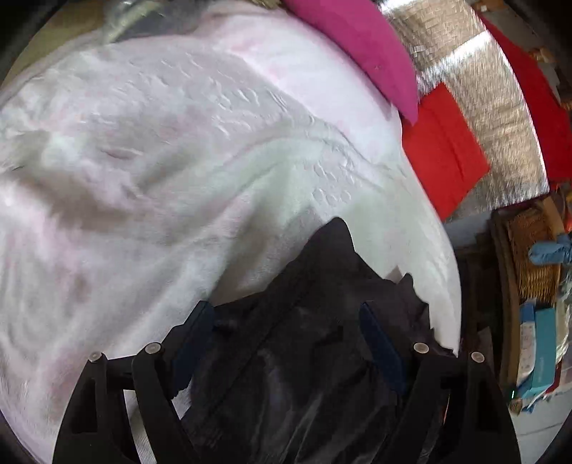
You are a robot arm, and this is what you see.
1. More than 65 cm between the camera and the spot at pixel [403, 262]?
no
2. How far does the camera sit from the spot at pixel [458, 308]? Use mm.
565 mm
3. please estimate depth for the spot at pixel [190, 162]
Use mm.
163 mm
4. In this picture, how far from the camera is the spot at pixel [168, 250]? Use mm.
135 mm
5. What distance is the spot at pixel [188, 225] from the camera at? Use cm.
14.8 cm
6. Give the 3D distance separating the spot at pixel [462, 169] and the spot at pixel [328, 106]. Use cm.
63.6 cm
